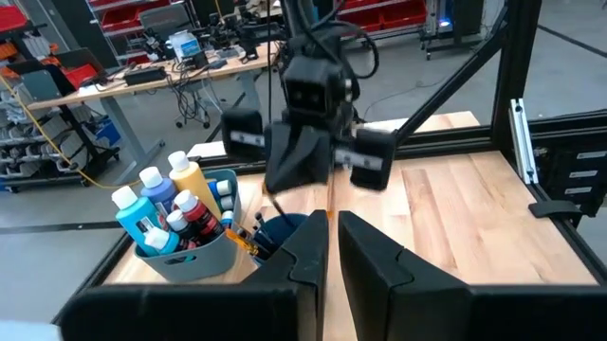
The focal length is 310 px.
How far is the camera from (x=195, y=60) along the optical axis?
202.0cm

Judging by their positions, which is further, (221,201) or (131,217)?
(221,201)

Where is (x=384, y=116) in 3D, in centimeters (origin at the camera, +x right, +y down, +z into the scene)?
(69.3, -49.7, 270.5)

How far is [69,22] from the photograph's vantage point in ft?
14.140

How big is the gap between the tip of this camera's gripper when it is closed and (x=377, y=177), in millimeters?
208

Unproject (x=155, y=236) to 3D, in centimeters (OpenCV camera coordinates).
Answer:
(-21.4, 9.0, 43.3)

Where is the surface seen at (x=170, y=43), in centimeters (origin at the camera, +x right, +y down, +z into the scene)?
(-97.9, -94.0, 219.7)

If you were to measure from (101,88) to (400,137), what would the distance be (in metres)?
2.230

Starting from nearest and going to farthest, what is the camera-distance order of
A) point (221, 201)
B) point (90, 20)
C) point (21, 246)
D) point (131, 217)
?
point (131, 217) < point (221, 201) < point (21, 246) < point (90, 20)

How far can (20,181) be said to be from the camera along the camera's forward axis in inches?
105.89

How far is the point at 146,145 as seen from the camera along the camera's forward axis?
313.3cm

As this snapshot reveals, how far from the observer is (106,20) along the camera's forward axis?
4.240 m

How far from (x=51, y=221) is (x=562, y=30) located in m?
5.294

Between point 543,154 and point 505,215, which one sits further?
point 543,154

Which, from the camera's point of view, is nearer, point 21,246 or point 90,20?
point 21,246

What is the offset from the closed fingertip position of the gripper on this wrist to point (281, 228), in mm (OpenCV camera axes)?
(-41, 50, 273)

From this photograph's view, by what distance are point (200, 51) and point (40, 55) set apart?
4.157 feet

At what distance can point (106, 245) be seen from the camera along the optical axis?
6.431 ft

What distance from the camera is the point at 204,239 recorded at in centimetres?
47.7

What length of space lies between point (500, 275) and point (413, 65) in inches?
142.74

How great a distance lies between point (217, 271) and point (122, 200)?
17.5 cm

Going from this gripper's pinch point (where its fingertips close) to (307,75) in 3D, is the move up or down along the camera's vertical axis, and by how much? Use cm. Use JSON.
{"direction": "up", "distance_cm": 11.2}

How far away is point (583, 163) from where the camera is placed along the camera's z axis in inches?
23.07

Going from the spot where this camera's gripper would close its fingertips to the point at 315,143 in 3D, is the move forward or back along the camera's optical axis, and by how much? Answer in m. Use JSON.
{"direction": "forward", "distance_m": 0.184}

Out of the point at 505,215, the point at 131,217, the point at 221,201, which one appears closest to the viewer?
the point at 131,217

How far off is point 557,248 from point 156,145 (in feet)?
10.495

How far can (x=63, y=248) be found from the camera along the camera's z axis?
201.5cm
